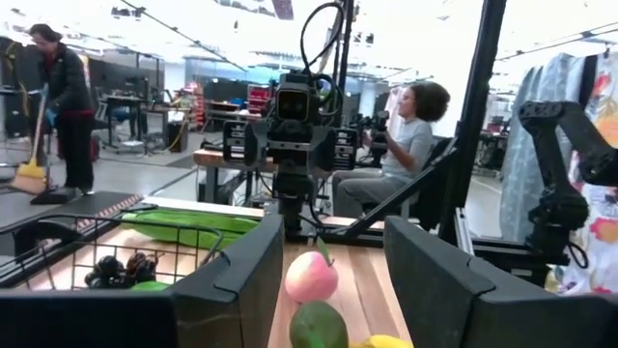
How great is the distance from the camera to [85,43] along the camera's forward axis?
16.174ft

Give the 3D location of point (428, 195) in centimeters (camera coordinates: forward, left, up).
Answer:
(75.0, -28.2, -4.6)

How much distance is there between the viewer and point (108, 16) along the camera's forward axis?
4.89m

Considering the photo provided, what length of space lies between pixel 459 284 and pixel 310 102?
0.38 metres

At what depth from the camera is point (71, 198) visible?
10.028 feet

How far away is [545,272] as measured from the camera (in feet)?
2.32

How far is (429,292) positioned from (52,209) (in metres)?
3.54

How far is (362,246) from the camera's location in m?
0.71

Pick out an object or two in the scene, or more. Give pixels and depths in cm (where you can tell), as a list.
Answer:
- broom (30, 171): 328.4 cm
- seated person (410, 145)

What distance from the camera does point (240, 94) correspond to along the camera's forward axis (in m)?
5.24

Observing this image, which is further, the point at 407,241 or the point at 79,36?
the point at 79,36

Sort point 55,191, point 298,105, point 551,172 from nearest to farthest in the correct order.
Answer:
point 298,105 → point 551,172 → point 55,191

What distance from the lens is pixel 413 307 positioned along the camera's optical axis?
3.25 inches

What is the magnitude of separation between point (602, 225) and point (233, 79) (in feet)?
16.13

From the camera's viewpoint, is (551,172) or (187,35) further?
(187,35)

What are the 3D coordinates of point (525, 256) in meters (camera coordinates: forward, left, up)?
(0.708, -0.492, -0.183)

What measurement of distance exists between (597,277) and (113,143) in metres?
5.94

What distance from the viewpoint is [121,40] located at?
4.99m
